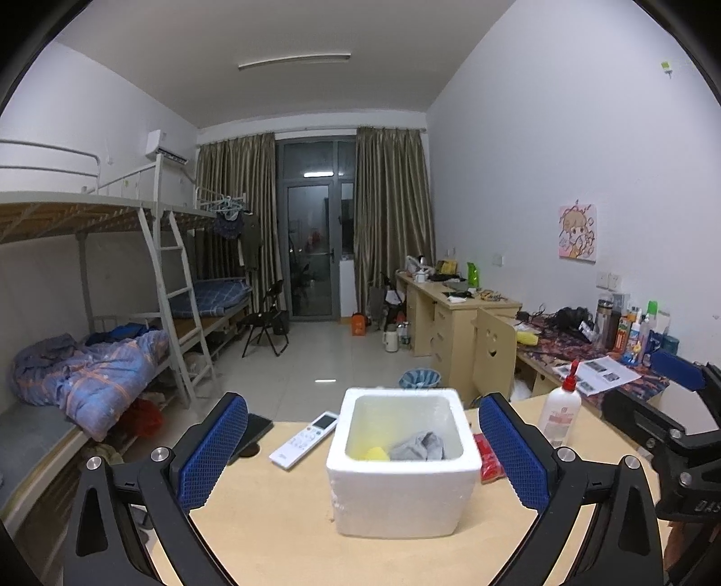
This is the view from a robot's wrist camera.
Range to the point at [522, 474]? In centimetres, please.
Roughly 6.8 centimetres.
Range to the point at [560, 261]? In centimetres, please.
Roughly 129.4 centimetres.
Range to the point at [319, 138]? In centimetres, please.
Roughly 329.5 centimetres.
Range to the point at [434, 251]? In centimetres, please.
Roughly 362.1 centimetres.
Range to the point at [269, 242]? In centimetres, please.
Roughly 348.5 centimetres.
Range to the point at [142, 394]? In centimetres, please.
Roughly 153.1 centimetres.
